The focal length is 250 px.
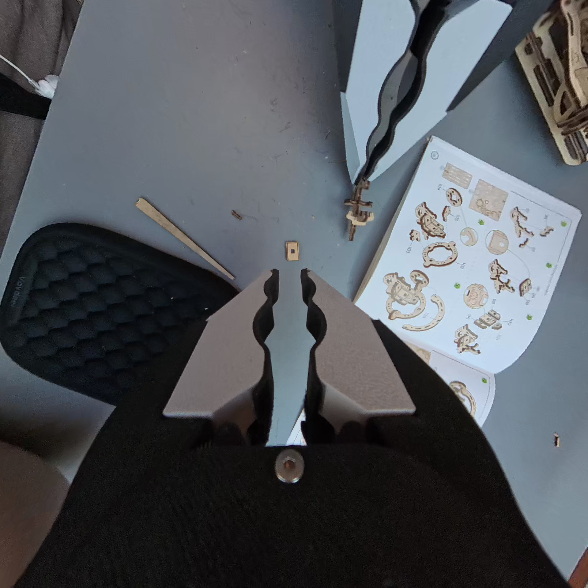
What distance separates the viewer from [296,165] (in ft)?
0.65

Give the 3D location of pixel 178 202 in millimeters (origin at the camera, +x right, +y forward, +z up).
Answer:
(-93, 197, 73)

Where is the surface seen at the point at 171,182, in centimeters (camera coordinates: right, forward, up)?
(-9.7, 19.5, 8.8)

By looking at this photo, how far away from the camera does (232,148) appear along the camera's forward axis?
19.5cm

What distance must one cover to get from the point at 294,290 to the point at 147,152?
0.16m

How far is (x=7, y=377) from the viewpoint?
20.5cm

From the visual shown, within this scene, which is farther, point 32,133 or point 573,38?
point 32,133

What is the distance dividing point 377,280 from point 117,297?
19.9cm

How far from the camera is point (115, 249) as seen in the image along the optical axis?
0.18 meters

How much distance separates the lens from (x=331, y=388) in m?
0.07

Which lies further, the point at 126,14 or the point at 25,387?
the point at 25,387

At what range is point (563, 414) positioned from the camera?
222mm

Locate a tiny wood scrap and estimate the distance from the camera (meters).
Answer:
[236, 215], 0.198 meters

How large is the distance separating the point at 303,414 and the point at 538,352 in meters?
0.21

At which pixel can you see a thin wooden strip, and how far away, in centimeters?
(184, 238), 19.7 centimeters

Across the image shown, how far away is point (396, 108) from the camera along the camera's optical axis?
5.85 inches

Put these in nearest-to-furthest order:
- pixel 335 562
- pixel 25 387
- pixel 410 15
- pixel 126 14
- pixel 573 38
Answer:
pixel 335 562, pixel 410 15, pixel 573 38, pixel 126 14, pixel 25 387

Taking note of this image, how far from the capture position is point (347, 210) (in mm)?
202

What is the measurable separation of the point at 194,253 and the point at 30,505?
202 millimetres
